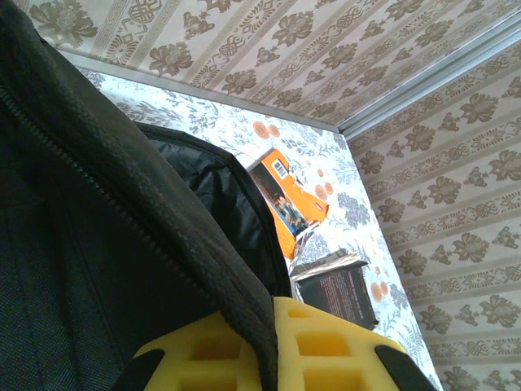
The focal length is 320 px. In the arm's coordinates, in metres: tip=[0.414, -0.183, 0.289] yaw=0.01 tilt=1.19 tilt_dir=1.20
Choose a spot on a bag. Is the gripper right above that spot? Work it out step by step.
Bag: pixel (111, 195)
Where the gripper would land: (57, 373)
Gap right in the image ≈ -0.054 m (measured in the arm's xy plane; from this camera angle, the point appears right of the landing spot)
Gap up in the image ≈ 0.011 m
Image right, in the arm's axes = (cos(yaw), sin(yaw)) = (cos(0.01), sin(0.01)) = (1.000, 0.010)
Image up, in the arm's axes = (-sin(yaw), cos(yaw)) = (-0.010, 1.000)
Move = gap right × image right + gap up × image up = -0.054 × (1.000, 0.010) + 0.011 × (-0.010, 1.000) = (-0.054, 0.010) m
Goal = tip + move = (0.414, -0.183) + (-0.054, 0.010) = (0.360, -0.173) m
Length of the move = √((-0.054)² + 0.010²) = 0.055 m
Lined up (within 0.02 m)? 0.055 ≥ 0.02, so no
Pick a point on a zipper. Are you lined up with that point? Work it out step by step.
Zipper: pixel (250, 191)
Where the gripper would land: (57, 373)
Gap right in the image ≈ 0.096 m
Gap up in the image ≈ 0.153 m
Image right, in the arm's axes = (cos(yaw), sin(yaw)) = (cos(0.01), sin(0.01)) = (1.000, 0.010)
Image up, in the arm's axes = (-sin(yaw), cos(yaw)) = (-0.010, 1.000)
Move = gap right × image right + gap up × image up = 0.096 × (1.000, 0.010) + 0.153 × (-0.010, 1.000) = (0.094, 0.154) m
Goal = tip + move = (0.414, -0.183) + (0.094, 0.154) = (0.508, -0.029) m
Length of the move = √(0.094² + 0.154²) = 0.180 m
Lined up (within 0.02 m)? 0.180 ≥ 0.02, so no
